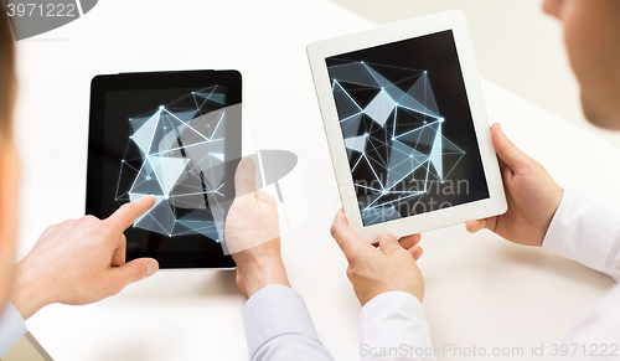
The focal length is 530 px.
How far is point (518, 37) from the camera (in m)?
0.818
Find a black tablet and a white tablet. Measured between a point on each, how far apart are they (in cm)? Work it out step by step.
Black tablet: pixel (168, 160), depth ≈ 64.3 cm
White tablet: pixel (407, 127), depth ≈ 61.2 cm
Offset in the image plane ≈ 28.7 cm
Depth offset = 64.3 - 61.2 = 3.1 cm
Distance = √(offset in the image plane² + depth offset²) = √(28.7² + 3.1²) = 28.9 cm
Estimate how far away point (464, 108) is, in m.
0.610
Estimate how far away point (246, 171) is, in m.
0.642
